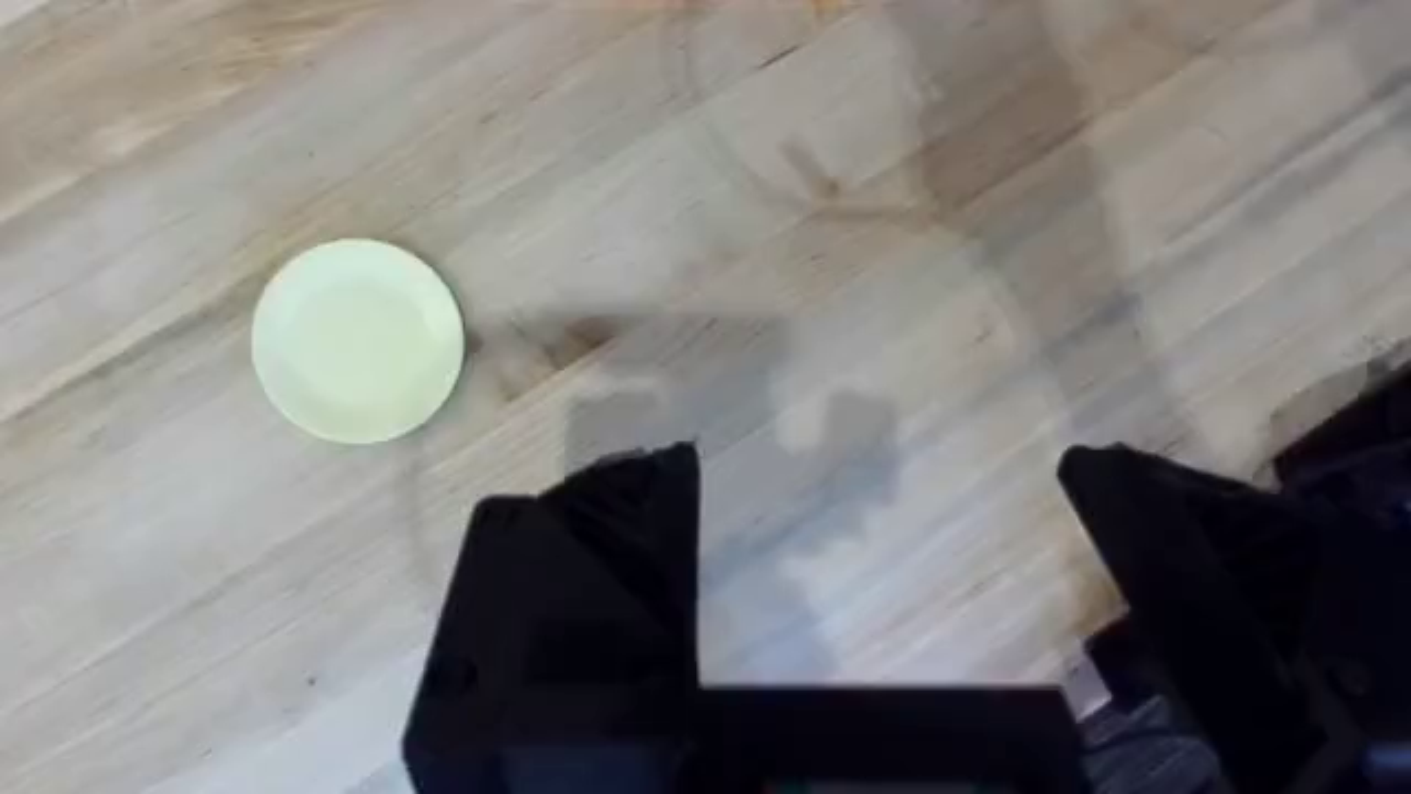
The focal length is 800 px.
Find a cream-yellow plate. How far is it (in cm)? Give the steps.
Location: (360, 342)
Opposite edges: (252, 341), (464, 341)
Apparent span = 464 - 252 = 212 px
Physical span ≈ 11.7 cm
Depth = focal length × physical span / apparent span = 800 × 11.7 / 212 = 44.2 cm
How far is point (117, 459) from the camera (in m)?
0.447
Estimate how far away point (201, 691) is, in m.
0.452
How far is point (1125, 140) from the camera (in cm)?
50.6
